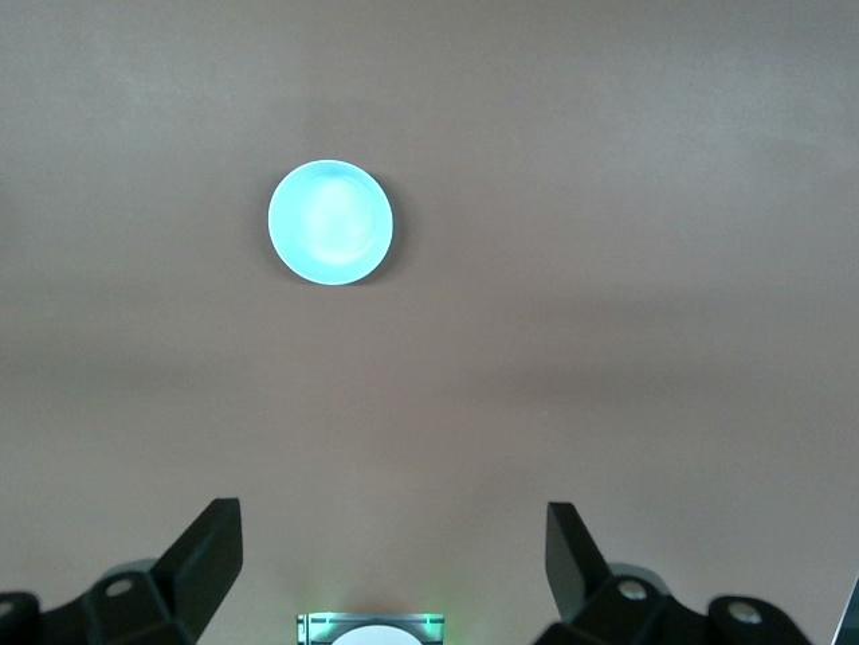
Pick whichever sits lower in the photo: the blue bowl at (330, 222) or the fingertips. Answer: the fingertips
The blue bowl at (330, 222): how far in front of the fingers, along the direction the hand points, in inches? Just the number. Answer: 15.7
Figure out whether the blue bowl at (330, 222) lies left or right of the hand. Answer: left
